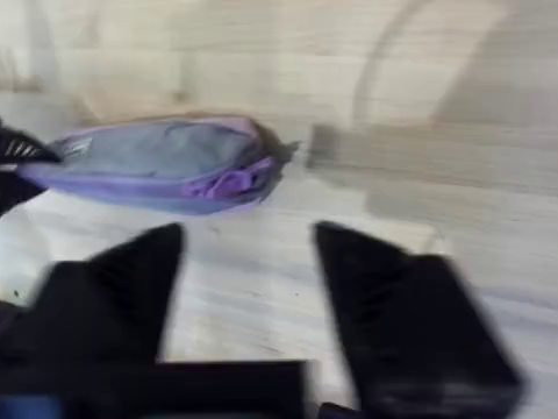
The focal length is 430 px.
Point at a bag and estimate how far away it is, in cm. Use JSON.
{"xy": [185, 167], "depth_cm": 30.1}
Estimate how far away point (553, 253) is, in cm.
31.3
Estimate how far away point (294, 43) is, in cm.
33.3
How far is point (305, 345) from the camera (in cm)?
42.3
